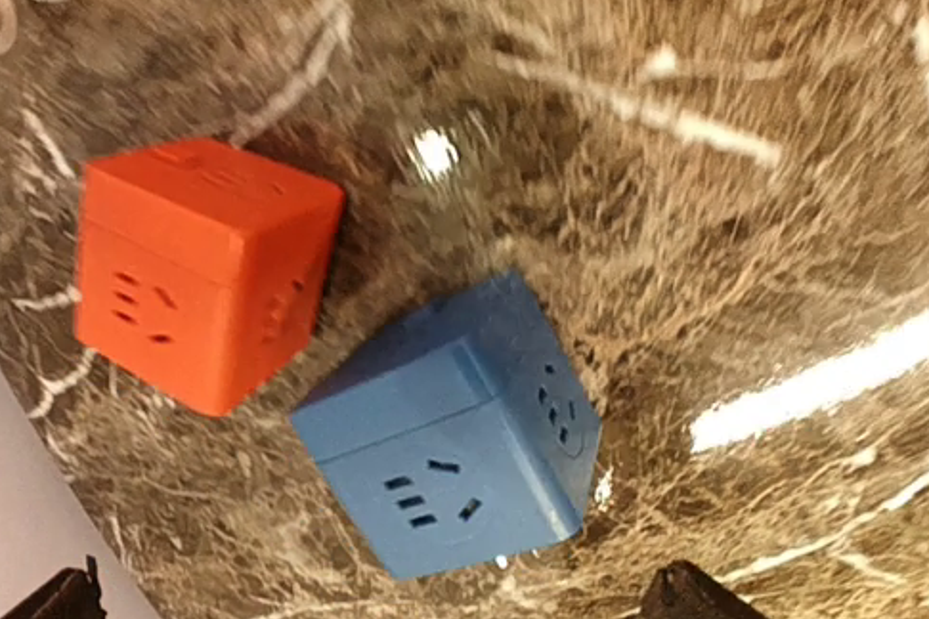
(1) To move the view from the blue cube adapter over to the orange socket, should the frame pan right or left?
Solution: left
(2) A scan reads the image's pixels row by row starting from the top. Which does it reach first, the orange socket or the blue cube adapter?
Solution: the orange socket
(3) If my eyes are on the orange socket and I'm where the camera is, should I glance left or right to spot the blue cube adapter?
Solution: right
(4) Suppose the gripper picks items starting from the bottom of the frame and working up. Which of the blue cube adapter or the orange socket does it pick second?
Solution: the orange socket
